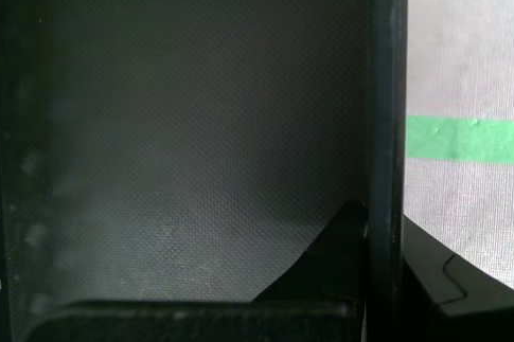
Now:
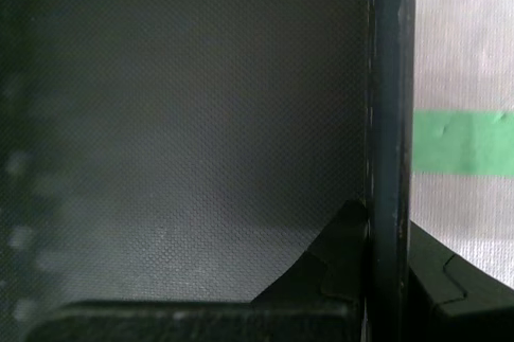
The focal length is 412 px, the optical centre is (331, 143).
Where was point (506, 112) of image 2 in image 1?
[480, 119]
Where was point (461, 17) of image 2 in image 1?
[451, 53]
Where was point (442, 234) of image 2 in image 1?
[435, 201]
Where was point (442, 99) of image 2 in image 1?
[437, 108]
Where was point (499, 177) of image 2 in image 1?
[475, 163]
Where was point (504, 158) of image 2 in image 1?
[479, 150]
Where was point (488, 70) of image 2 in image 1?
[468, 89]
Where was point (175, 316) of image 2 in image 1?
on the gripper
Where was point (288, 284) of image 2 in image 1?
on the gripper
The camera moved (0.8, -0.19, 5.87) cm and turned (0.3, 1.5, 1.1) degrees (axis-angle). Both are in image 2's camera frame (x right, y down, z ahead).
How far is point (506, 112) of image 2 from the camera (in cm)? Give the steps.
Same point in image 1: (480, 119)
Lens distortion: small
With the camera's turn undone = (480, 119) rotated by (-0.3, -1.5, -1.1) degrees = (467, 119)
Disparity in x = 467 - 506 = -39 px
Pixels from centre = 467 - 331 = 136 px
Depth = (focal length * move right - pixels from centre * move ahead) / disparity = (412 * 0.8 - 136 * 5.87) / (-39) = (329.6 - 798.32) / (-39) = -468.72 / (-39) = 12.0 cm
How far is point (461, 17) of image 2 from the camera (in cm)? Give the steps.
Same point in image 1: (451, 53)
Lens distortion: small
With the camera's turn undone = (451, 53) rotated by (-0.3, -1.5, -1.1) degrees = (438, 54)
Disparity in y = 54 - 17 = 37 px
Pixels from centre = 54 - 143 = -89 px
Depth = (focal length * move down - pixels from centre * move ahead) / disparity = (412 * (-0.19) - (-89) * 5.87) / 37 = (-78.28 - (-522.43)) / 37 = 444.15 / 37 = 12.0 cm
